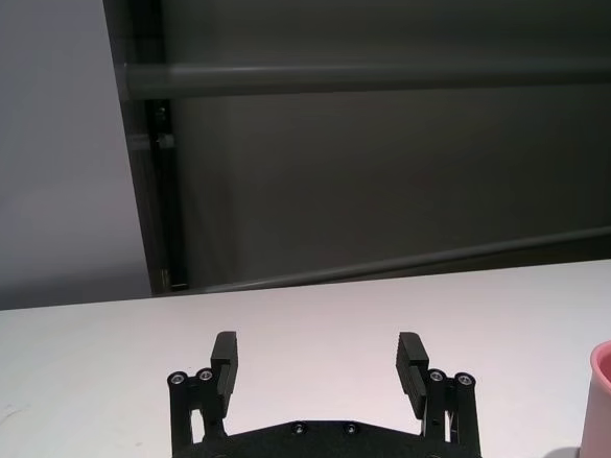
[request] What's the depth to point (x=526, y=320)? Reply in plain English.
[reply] Around 39.3 centimetres.
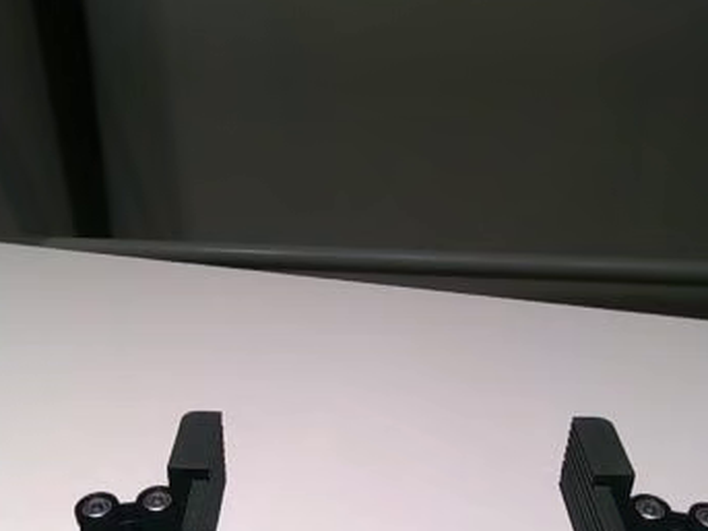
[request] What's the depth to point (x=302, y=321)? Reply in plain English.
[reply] Around 43.6 centimetres.
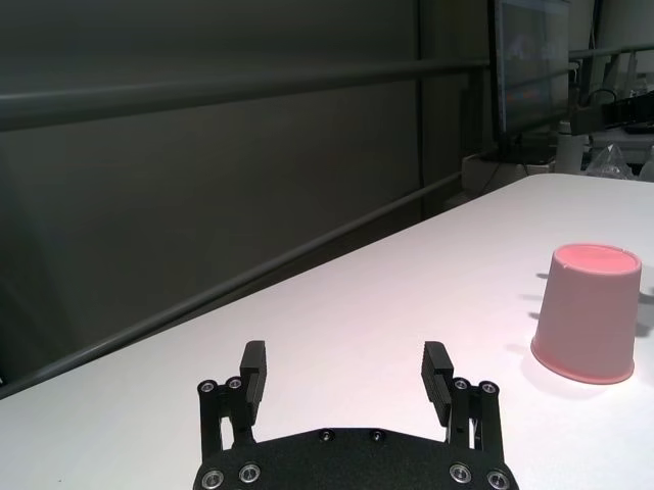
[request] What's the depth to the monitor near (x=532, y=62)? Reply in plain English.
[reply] Around 114.2 centimetres.
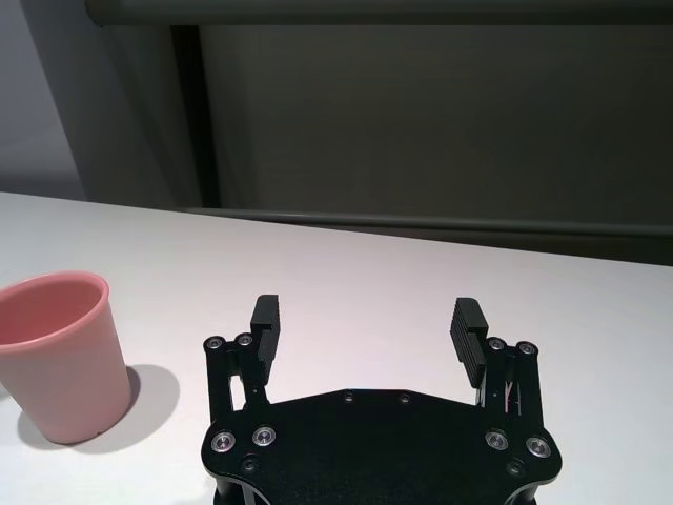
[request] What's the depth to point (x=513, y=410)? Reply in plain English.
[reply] Around 12.9 centimetres.
